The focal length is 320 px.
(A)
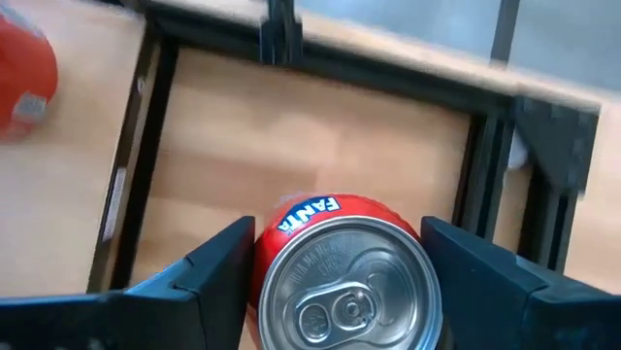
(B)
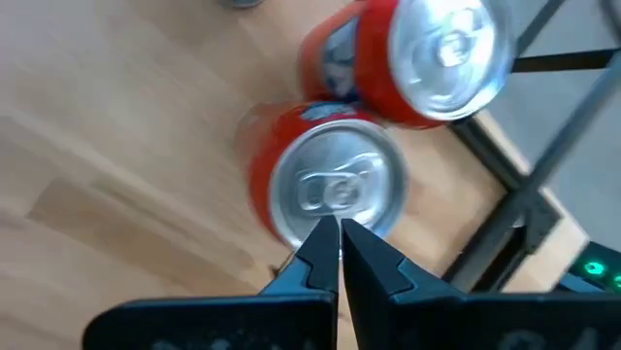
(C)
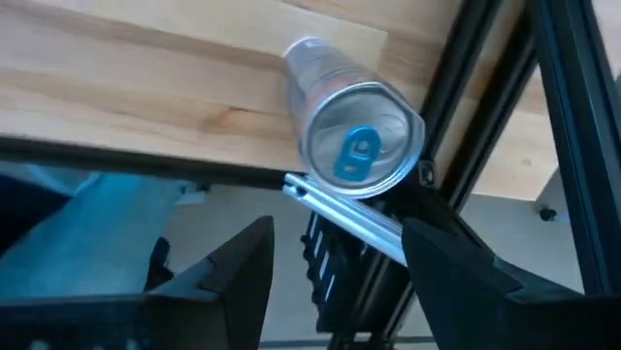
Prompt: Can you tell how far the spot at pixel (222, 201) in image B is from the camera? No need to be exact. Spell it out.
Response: Twenty-three centimetres.

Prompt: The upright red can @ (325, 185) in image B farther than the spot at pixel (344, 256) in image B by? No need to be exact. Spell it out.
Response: Four centimetres.

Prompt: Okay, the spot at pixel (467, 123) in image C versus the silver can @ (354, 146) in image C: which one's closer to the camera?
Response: The silver can @ (354, 146) in image C.

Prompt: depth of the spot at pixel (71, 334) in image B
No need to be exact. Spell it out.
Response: Twenty-six centimetres.

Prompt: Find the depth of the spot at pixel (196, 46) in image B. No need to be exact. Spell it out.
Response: Twenty centimetres.

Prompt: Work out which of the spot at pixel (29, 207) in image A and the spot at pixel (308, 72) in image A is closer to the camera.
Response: The spot at pixel (29, 207) in image A.

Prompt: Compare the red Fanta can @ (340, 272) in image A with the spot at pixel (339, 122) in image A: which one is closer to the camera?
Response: The red Fanta can @ (340, 272) in image A.

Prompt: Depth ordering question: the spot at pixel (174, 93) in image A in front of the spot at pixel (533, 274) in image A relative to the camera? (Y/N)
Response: N.

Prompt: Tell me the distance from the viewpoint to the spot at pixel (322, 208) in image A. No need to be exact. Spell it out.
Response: Ten centimetres.

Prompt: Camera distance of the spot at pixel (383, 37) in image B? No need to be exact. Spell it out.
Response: Eleven centimetres.

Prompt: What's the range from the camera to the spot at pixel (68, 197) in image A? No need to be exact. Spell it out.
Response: Sixteen centimetres.

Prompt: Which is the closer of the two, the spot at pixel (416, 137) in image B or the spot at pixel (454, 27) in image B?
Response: The spot at pixel (454, 27) in image B.

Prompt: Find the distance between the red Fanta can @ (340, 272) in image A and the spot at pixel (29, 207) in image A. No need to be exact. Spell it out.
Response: Sixteen centimetres.

